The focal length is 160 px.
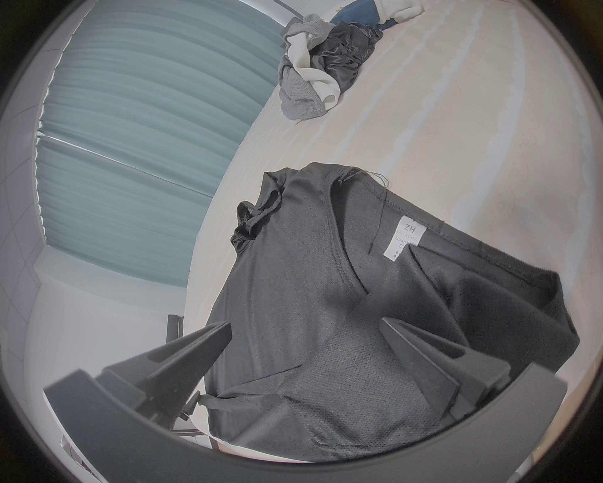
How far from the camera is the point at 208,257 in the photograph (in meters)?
0.631

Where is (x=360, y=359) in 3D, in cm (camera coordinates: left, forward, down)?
(-3.9, 9.0, 7.8)

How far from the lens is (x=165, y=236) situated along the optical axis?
1542 millimetres

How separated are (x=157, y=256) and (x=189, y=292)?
1.339 meters

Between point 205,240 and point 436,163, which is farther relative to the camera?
point 205,240

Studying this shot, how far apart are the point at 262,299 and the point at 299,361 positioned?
0.099 metres

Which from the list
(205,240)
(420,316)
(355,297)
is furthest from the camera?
(205,240)

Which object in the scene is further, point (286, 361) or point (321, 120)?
point (321, 120)

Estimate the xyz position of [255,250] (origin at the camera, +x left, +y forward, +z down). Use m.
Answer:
(0.077, 0.267, 0.014)

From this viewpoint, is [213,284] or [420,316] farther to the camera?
[213,284]

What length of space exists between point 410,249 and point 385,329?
5.3 centimetres

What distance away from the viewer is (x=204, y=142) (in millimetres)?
1156

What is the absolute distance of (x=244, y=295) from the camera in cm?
25.5

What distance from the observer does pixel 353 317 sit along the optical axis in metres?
0.105

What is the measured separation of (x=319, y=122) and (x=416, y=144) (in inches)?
7.62

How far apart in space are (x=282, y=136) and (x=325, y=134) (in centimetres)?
18.2

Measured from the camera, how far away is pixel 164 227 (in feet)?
4.841

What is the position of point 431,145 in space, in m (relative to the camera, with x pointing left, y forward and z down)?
(-0.106, 0.098, -0.079)

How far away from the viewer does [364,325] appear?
0.097 metres

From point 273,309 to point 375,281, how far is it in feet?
0.428

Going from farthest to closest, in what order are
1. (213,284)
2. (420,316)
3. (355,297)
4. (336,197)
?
(213,284), (336,197), (355,297), (420,316)

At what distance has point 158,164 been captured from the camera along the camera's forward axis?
1086mm

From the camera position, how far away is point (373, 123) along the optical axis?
15.1 cm
